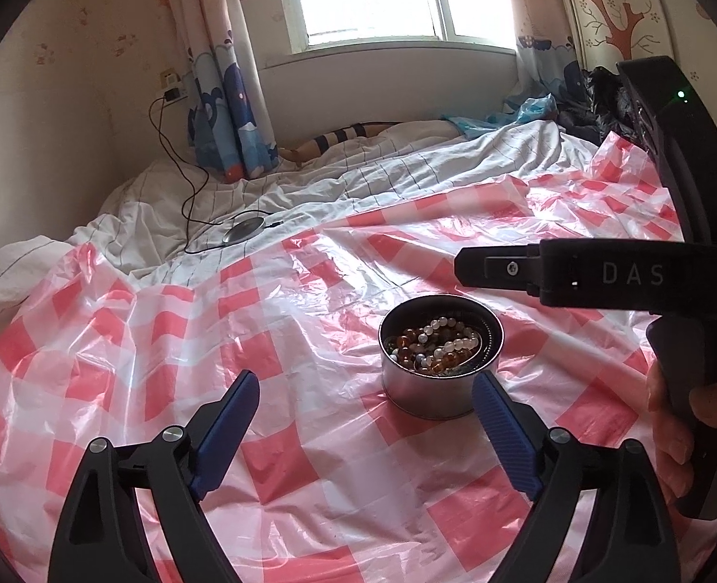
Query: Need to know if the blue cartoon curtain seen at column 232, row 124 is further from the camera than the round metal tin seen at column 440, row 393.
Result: Yes.
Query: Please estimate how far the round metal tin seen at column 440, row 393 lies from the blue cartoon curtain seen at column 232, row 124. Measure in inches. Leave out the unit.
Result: 34.6
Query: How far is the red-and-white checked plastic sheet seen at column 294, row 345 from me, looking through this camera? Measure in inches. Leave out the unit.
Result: 10.9
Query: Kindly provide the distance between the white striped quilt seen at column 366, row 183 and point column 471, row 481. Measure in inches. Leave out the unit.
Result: 26.1
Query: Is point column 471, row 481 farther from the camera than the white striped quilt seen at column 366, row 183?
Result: No.
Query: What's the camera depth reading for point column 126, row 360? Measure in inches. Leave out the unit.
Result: 10.8
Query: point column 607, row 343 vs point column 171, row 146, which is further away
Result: point column 171, row 146
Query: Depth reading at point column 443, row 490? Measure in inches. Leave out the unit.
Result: 6.1
